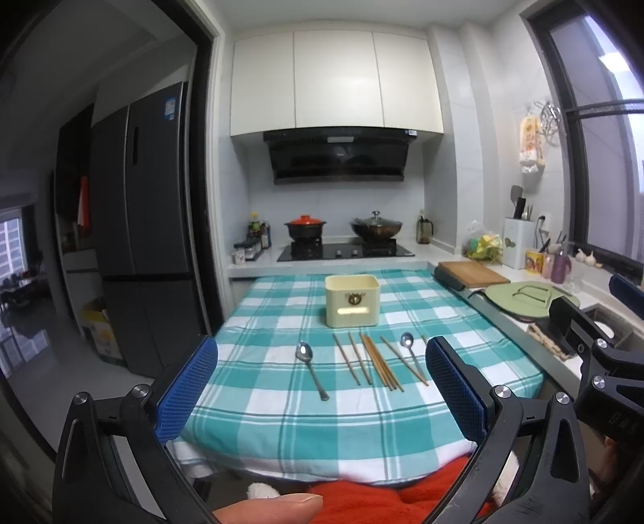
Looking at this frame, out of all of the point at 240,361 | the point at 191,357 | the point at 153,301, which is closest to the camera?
the point at 191,357

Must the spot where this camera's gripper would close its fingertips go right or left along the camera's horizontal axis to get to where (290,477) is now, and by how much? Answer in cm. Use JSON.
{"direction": "left", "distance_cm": 4.8}

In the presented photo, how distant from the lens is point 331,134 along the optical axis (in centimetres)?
122.9

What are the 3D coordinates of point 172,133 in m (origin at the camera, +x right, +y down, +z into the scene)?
(-0.751, -0.676, 0.966)

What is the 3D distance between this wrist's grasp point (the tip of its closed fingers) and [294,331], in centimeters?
60.9

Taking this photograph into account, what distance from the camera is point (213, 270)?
3.722 ft

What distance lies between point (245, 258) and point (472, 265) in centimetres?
115.1

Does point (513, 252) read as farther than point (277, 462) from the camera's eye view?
Yes

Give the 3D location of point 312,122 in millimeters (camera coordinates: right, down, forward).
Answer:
(-41, -786, 1198)

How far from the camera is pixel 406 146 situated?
136.8 centimetres

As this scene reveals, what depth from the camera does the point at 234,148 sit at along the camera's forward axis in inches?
51.39

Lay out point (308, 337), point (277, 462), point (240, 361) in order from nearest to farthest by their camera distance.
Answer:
point (277, 462), point (240, 361), point (308, 337)

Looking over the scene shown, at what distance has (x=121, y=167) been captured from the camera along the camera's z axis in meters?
1.002

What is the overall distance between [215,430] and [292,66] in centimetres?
164.0

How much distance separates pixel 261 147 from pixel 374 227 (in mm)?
977

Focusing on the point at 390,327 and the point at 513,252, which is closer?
the point at 390,327

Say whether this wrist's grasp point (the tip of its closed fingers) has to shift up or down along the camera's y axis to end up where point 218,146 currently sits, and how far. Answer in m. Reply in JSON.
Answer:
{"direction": "up", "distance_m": 0.617}

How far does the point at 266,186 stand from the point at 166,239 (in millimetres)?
806

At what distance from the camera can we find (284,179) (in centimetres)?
156.5

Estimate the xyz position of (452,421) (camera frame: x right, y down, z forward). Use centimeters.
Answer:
(24.1, 28.1, 34.2)

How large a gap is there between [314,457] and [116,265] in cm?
153.8

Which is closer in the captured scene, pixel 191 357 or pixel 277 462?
pixel 191 357

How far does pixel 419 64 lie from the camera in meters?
1.067

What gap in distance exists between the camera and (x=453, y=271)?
0.926m

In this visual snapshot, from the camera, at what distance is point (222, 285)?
45.83 inches

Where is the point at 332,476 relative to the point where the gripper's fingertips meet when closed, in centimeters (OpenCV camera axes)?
(2.0, 29.4, 15.7)

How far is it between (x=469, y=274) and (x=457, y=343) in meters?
0.412
